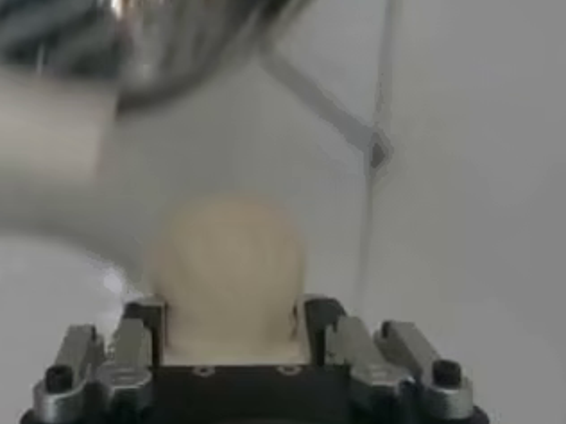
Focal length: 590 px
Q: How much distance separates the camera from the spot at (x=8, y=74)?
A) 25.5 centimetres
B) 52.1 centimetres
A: A
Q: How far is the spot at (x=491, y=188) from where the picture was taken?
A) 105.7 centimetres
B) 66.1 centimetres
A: B
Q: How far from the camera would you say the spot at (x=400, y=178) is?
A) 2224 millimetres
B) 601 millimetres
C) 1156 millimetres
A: B
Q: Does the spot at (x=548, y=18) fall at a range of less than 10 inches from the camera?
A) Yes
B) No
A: B
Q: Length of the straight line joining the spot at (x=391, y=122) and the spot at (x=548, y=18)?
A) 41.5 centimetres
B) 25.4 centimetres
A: B
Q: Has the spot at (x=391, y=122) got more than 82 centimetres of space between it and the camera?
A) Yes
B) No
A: B
